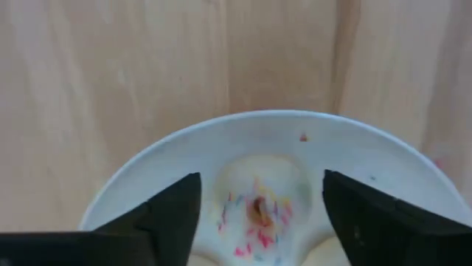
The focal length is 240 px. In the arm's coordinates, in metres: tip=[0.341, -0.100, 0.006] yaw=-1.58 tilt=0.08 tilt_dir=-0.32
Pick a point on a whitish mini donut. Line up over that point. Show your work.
Whitish mini donut: at (257, 214)
Where the gripper would land: (258, 170)
Gap right in the image ≈ 0.000 m
Gap up in the image ≈ -0.026 m
Image right, in the arm's axes = (cos(yaw), sin(yaw)) = (cos(-1.58), sin(-1.58)) = (-0.009, -1.000)
Image up, in the arm's axes = (-sin(yaw), cos(yaw)) = (1.000, -0.009)
Move = gap right · image right + gap up · image up = 0.000 · (-0.009, -1.000) + (-0.026) · (1.000, -0.009) = (-0.026, 0.000) m
Target = tip + move = (0.341, -0.100) + (-0.026, 0.000) = (0.315, -0.100) m
Distance to move = √((-0.026)² + 0.000²) = 0.026 m
Lined up before the move (within 0.02 m)? 0.026 ≥ 0.02, so no
